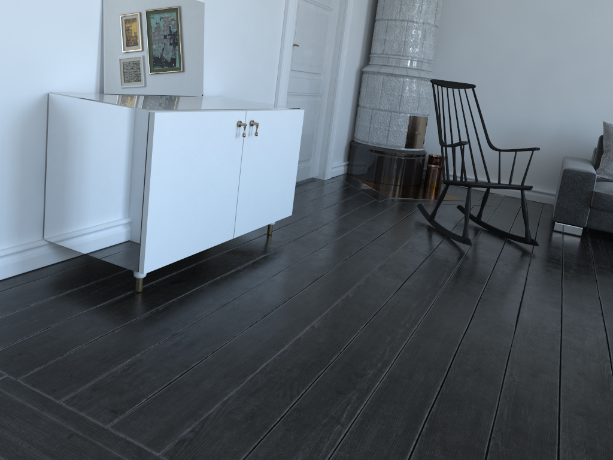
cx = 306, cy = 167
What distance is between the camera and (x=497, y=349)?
199 centimetres

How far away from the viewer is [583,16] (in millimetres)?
4707

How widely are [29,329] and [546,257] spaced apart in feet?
9.31

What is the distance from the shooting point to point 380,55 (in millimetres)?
4929

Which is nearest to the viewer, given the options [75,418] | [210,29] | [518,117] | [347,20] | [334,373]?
[75,418]

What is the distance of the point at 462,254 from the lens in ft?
10.2

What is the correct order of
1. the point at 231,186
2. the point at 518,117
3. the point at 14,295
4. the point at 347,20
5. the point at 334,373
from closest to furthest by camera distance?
1. the point at 334,373
2. the point at 14,295
3. the point at 231,186
4. the point at 347,20
5. the point at 518,117

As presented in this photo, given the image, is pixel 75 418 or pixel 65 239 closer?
pixel 75 418

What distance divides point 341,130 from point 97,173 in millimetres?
3218

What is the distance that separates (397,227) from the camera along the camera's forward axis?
11.5 feet

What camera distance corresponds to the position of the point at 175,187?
205 cm

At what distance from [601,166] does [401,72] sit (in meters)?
1.81

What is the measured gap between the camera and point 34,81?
2048 mm

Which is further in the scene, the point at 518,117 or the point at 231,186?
the point at 518,117

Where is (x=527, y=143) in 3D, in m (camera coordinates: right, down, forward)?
(2.11, -0.23, 5.02)

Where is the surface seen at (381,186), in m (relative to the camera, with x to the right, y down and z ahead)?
(0.69, 0.18, 4.82)

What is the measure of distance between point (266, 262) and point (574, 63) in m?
3.69

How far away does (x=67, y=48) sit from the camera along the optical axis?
2.15 metres

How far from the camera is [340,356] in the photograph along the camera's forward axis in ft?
5.91

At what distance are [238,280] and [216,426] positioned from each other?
3.18 feet

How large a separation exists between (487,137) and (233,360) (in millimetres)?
2712

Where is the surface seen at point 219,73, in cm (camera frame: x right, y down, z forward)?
(-51, -55, 311)

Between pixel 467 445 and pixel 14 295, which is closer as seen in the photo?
pixel 467 445
